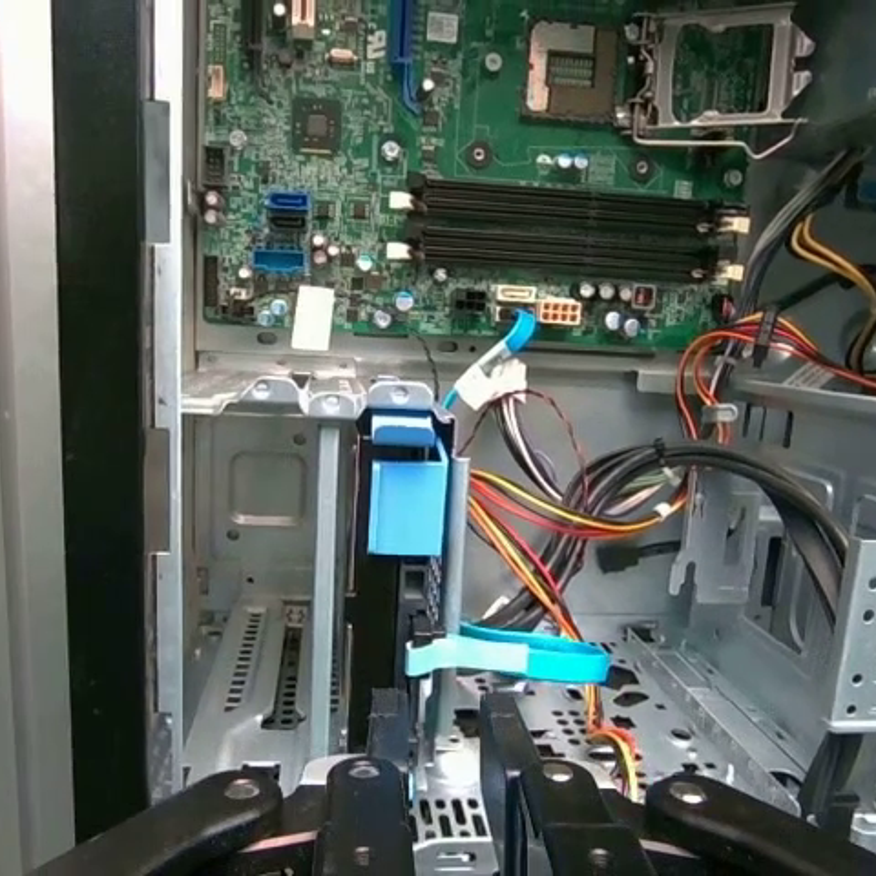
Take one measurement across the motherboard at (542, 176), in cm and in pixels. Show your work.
Actual size ≈ 24.3 cm
Edges: (198, 176), (743, 176)
Apparent size = 743 - 198 = 545 px
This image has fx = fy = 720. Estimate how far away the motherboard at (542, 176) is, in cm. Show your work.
Depth = focal length * actual size / apparent size = 720 * 24.3 / 545 = 32.1 cm
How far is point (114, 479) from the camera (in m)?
0.172
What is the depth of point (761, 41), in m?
0.309
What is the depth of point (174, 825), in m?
0.095
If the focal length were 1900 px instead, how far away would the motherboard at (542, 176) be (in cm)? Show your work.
Depth = focal length * actual size / apparent size = 1900 * 24.3 / 545 = 84.7 cm
